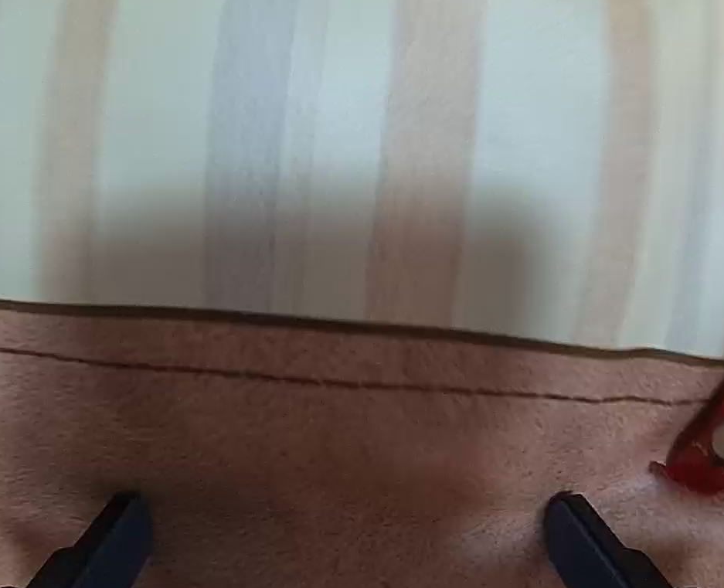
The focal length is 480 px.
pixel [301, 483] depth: 11.0 centimetres
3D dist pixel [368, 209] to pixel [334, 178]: 1.0 centimetres
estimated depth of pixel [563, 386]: 11.3 centimetres
